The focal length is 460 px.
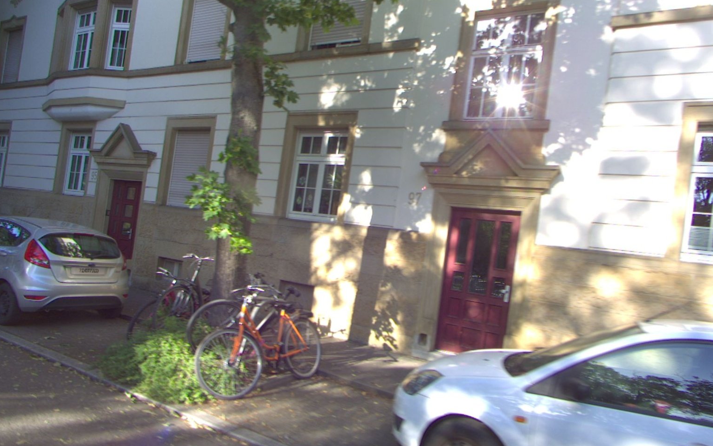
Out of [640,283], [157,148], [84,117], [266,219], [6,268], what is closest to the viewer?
[640,283]

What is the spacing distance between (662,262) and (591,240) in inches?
33.5

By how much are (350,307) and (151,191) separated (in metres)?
5.88

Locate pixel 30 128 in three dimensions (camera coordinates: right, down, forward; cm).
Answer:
(-956, -263, 1365)

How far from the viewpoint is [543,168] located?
6.46 meters

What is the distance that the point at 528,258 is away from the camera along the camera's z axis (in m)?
6.63

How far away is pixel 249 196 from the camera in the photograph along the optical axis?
5.18 m

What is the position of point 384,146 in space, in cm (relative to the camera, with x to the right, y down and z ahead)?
(48, -126, 801)

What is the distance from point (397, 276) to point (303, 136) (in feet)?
11.2

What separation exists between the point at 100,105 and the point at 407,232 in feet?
29.1

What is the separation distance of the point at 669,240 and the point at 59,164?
14.1m

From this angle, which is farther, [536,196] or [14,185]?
[14,185]

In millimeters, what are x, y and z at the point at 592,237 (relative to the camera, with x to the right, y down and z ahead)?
(3247, 200, 6323)

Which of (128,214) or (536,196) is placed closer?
(536,196)

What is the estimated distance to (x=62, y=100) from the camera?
12.3 meters

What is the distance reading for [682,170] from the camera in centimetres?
593

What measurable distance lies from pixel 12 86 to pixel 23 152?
218cm

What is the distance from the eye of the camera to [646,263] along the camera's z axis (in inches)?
232

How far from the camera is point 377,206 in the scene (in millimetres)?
7953

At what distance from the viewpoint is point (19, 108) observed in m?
14.0

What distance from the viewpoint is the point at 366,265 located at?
780 centimetres

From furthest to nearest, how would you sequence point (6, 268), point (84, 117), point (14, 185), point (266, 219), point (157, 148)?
point (14, 185) > point (84, 117) > point (157, 148) > point (266, 219) > point (6, 268)

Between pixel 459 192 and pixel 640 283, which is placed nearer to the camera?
pixel 640 283
